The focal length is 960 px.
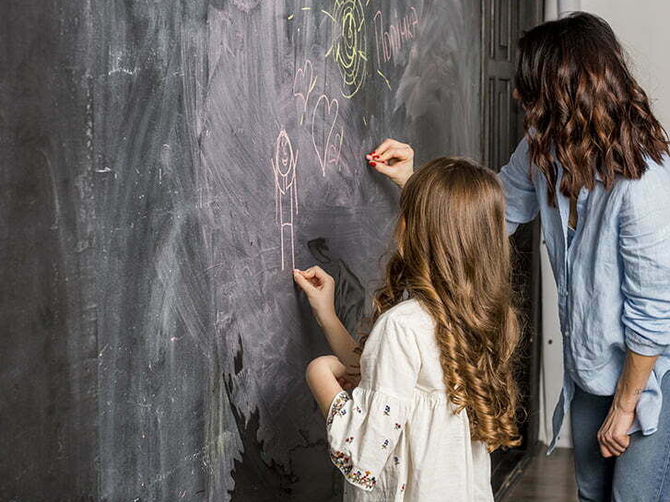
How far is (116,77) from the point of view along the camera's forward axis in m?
1.24

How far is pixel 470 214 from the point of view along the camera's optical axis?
159 centimetres

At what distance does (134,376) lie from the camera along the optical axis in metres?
1.31

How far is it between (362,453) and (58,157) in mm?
661

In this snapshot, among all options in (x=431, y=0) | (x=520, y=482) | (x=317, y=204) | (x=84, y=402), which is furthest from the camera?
(x=520, y=482)

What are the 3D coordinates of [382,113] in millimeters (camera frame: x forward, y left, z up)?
(2232, -112, 321)

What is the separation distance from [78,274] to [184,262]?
260 millimetres

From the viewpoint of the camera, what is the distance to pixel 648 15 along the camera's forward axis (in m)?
4.08

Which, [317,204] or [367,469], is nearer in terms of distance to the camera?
[367,469]

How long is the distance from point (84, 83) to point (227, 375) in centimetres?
58

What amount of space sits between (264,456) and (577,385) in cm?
70

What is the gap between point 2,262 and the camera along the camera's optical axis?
1042 millimetres

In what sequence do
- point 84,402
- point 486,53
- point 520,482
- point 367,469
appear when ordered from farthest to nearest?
1. point 520,482
2. point 486,53
3. point 367,469
4. point 84,402

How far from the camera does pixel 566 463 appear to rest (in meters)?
4.11

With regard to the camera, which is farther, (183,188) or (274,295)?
(274,295)

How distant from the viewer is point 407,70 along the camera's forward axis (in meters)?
2.40

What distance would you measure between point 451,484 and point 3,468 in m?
0.76

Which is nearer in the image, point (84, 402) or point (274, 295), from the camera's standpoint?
point (84, 402)

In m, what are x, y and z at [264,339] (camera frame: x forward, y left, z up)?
(1.69, 0.13, -0.16)

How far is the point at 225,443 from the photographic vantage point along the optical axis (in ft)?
5.16

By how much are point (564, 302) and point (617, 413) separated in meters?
0.25

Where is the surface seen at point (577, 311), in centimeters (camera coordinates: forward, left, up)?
(193, -49, -12)

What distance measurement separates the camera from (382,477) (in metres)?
1.56
